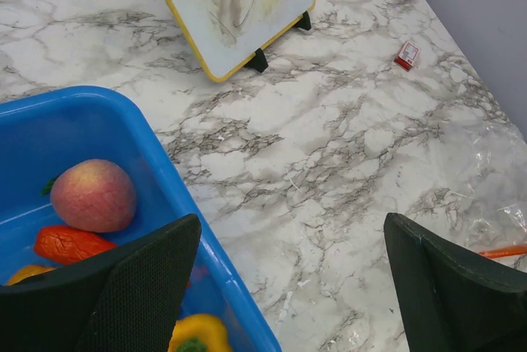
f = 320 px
The axial distance from the jaws to the blue bin located at (66, 126) is thirteen centimetres.
Measured from the fingertips, the yellow pepper located at (200, 331) is eighteen centimetres away.
Relative to my fingers, the blue bin located at (66, 126) is on my left.
